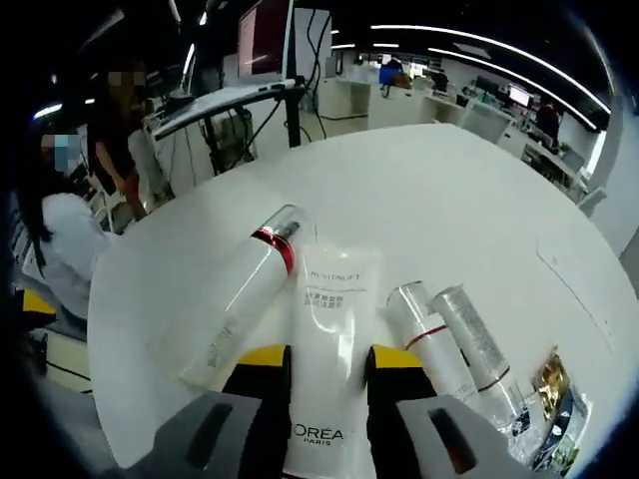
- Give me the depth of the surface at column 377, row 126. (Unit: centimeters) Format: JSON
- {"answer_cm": 247.6}
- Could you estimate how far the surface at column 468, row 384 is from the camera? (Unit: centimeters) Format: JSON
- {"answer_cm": 9.3}
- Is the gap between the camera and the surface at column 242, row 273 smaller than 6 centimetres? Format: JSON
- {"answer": false}
